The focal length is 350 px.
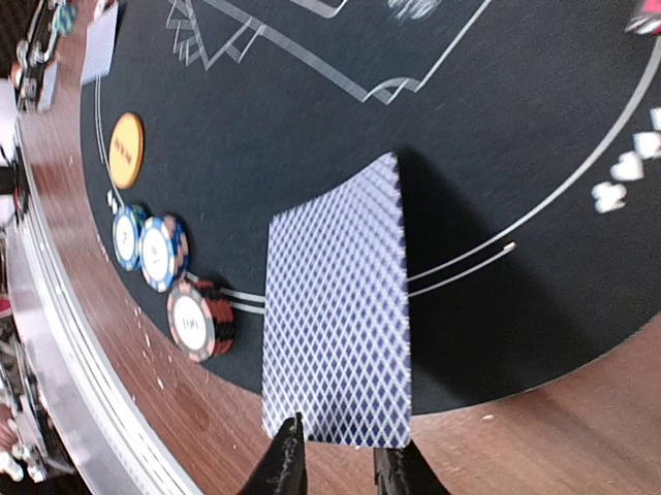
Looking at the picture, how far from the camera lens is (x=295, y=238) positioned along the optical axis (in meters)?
0.129

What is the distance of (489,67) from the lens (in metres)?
0.095

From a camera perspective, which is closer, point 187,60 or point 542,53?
point 542,53

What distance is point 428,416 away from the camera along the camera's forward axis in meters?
0.118

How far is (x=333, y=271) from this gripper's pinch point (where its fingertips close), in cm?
4.9

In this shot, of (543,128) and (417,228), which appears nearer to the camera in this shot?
(543,128)

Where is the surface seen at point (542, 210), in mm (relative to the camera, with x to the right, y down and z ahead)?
(62, -10, 93)

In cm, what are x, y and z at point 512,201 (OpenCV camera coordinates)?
(5.4, -1.3, 9.7)

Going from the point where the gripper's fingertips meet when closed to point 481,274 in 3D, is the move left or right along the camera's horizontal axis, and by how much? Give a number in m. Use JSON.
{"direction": "right", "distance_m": 0.044}

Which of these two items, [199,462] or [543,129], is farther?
[199,462]

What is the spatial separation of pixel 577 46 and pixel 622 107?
0.92 inches

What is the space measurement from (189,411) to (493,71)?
0.812ft

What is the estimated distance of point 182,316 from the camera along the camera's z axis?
0.536ft

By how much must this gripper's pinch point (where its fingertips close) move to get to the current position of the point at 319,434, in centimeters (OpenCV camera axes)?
(-0.6, 0.0, -0.2)

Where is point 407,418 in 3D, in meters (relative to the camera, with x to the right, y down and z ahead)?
(0.017, 0.040, 0.074)

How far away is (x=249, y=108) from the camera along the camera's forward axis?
0.479 ft

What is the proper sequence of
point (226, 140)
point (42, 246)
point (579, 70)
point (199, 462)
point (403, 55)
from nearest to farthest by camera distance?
point (579, 70) < point (403, 55) < point (226, 140) < point (199, 462) < point (42, 246)

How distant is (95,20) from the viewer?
0.785 feet

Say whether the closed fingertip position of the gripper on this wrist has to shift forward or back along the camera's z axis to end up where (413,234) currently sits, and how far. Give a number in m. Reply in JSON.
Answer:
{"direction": "forward", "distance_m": 0.022}

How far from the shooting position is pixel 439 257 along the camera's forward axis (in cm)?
11.1

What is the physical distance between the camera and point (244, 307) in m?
0.158

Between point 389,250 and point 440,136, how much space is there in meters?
0.043

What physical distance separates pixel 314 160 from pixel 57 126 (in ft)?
1.313

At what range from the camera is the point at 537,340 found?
9.6 cm

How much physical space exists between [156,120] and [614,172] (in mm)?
226

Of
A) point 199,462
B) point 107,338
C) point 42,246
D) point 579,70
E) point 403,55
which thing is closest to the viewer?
point 579,70
